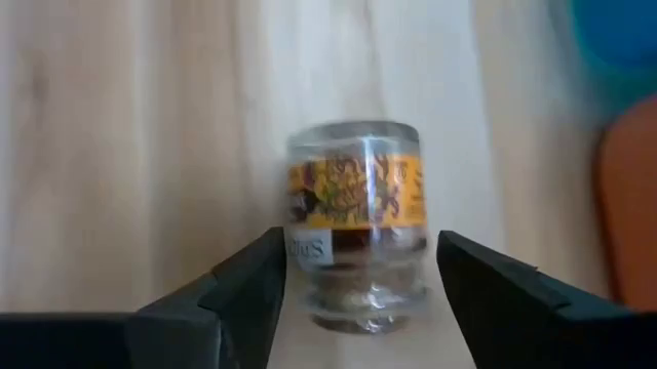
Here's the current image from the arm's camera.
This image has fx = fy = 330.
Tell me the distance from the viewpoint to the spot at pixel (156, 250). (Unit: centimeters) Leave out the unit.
11.7
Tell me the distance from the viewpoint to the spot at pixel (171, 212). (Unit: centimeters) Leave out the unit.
11.9
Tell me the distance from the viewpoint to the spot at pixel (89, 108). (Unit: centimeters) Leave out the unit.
12.0
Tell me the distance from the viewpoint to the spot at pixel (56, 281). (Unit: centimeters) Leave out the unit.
11.2
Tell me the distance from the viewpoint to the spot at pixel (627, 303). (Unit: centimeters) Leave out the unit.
13.8
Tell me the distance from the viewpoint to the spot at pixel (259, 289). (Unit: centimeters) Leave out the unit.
7.8
